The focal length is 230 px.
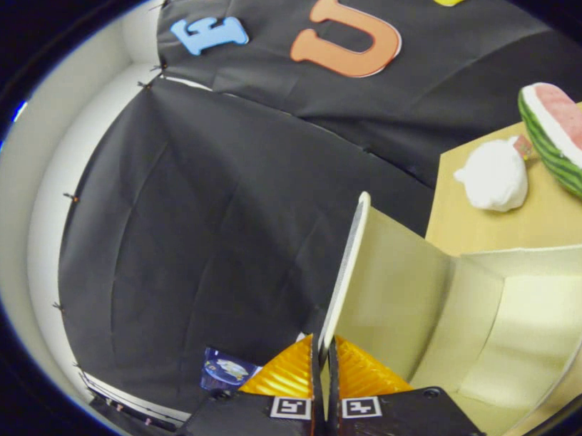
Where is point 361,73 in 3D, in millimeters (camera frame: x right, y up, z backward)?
(193, 533, -562)

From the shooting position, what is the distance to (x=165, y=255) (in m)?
0.821

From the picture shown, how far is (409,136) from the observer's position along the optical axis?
71.6 cm

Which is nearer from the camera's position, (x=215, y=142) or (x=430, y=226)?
(x=430, y=226)

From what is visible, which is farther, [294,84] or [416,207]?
[416,207]

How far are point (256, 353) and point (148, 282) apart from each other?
1.898 ft

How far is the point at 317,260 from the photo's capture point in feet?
2.804

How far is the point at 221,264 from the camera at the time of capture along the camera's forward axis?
2.758 feet

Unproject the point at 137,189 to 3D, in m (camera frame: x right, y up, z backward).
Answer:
(-0.676, 0.151, -0.822)

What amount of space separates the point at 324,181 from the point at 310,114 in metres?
0.336

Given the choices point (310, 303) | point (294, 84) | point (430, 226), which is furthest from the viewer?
point (310, 303)

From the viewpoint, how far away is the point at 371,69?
20.78 inches

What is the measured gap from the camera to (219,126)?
0.856 meters

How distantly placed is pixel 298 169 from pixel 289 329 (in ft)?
2.408

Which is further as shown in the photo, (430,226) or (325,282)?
(325,282)

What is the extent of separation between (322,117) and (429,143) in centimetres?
43.6

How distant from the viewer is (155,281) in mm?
810

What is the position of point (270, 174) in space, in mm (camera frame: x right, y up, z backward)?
(-80, 190, -857)

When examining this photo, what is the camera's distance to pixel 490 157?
297 mm

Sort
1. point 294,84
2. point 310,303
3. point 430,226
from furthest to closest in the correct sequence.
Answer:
1. point 310,303
2. point 294,84
3. point 430,226

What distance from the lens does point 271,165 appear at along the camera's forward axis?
2.817 feet

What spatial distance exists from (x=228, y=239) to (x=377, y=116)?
0.750 metres

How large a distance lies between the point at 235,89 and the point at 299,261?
0.915 metres
